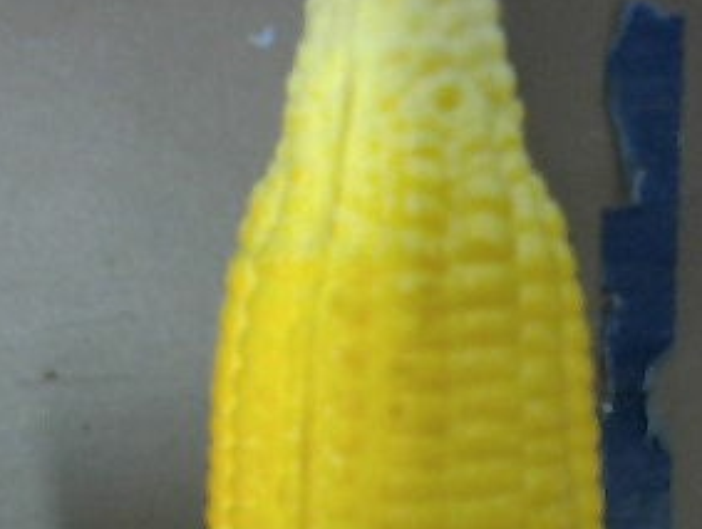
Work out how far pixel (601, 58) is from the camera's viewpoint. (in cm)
Looks like 15.0cm.
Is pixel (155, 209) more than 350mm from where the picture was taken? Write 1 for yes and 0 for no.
0
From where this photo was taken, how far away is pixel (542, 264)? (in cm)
About 11.5cm.
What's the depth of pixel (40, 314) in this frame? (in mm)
It's about 150mm away.
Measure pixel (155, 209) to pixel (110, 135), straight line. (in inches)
Roughly 0.4in in a straight line.
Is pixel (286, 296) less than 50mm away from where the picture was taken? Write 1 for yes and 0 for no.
0
